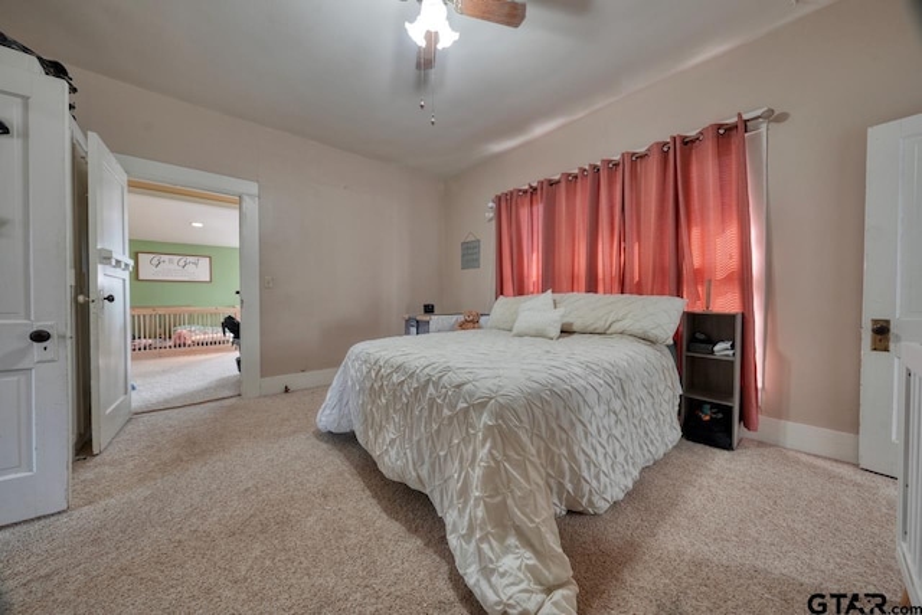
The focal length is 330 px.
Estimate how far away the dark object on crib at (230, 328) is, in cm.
426.6
